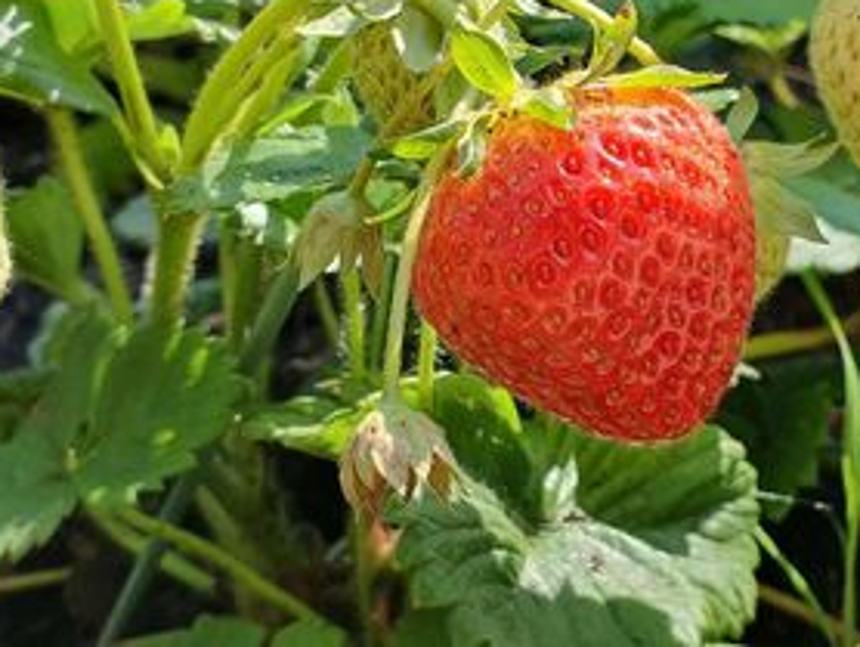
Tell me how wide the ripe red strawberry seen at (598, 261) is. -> about 3.6 cm
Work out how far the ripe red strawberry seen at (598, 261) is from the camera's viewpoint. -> about 35.3 cm
